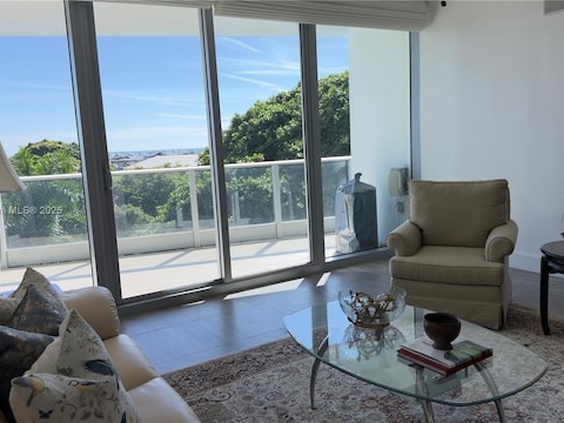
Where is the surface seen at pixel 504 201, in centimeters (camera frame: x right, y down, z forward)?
(152, -7, 334)

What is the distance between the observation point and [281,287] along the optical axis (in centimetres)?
404

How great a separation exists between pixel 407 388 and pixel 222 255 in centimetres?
253

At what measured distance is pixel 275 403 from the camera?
7.35ft

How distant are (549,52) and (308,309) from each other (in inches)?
116

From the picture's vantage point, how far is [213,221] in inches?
156

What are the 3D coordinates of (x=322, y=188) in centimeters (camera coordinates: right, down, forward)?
(37, -21, 451)

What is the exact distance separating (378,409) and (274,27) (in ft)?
10.2

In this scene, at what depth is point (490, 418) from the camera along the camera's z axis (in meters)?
2.01

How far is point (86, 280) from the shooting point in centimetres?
352

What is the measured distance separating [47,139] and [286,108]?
1.89 meters

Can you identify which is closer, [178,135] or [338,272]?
[178,135]

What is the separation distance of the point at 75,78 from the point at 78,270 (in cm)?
133

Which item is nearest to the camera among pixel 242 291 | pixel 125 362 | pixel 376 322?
pixel 125 362

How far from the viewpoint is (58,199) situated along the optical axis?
11.1ft

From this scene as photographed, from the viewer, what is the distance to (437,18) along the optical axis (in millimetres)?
4611

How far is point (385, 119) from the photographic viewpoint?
4.91 metres

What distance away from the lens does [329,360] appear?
6.17ft

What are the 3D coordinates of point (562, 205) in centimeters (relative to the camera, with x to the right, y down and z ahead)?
(222, -5, 387)

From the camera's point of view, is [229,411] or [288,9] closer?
[229,411]

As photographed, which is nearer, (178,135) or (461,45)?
(178,135)

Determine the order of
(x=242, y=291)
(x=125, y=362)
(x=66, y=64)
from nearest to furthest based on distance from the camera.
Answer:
(x=125, y=362) < (x=66, y=64) < (x=242, y=291)

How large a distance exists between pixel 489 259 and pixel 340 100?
7.16 ft
